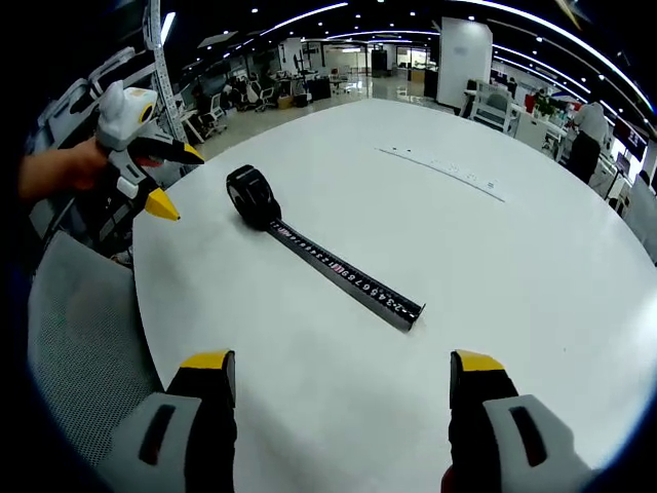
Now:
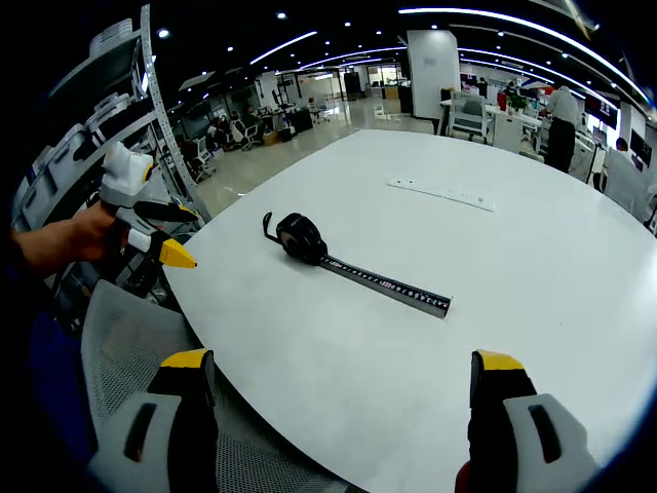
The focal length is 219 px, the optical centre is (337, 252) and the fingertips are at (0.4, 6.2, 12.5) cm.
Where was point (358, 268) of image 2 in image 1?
[309, 240]
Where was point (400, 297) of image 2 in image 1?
[353, 290]
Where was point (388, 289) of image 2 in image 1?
[339, 275]
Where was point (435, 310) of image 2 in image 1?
[396, 318]
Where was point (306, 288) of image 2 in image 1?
[249, 259]
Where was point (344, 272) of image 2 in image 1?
[291, 244]
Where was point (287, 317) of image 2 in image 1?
[219, 292]
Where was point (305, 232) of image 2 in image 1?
[250, 187]
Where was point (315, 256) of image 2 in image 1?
[262, 218]
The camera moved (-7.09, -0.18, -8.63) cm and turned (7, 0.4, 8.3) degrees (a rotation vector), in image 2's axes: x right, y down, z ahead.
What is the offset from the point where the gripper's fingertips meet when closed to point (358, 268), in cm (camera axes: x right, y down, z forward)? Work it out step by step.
Match in image 1: (309, 240)
Lens distortion: small
Corrected for the turn = (309, 240) rotated by (-7, -0.4, -8.3) degrees = (308, 271)
Shift in x = 308 - 358 = -50 px
Pixels from centre = 308 - 337 = -29 px
Depth = (focal length * move right - pixels from centre * move ahead) / shift = (219 * (-7.09) - (-29) * (-8.63)) / (-50) = (-1552.71 - 250.27) / (-50) = -1802.98 / (-50) = 36.1 cm
Right of the camera: about 3.6 cm
Down from the camera: about 2.7 cm
From the fingertips = (right, down, depth) - fingertips = (3.6, 2.7, 36.1) - (0.4, 6.2, 12.5) = (3.2, -3.5, 23.6) cm
If I closed now, would that point be between the fingertips? no
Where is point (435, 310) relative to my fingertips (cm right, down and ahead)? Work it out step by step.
Match in image 1: (396, 318)
Lens distortion: too large to triangulate
Depth: about 27.5 cm
Right of the camera: about 13.6 cm
Down from the camera: about 8.0 cm
From the fingertips = (right, down, depth) - fingertips = (13.6, 8.0, 27.5) - (0.4, 6.2, 12.5) = (13.2, 1.8, 15.0) cm
If I closed now, would that point be between the fingertips? no
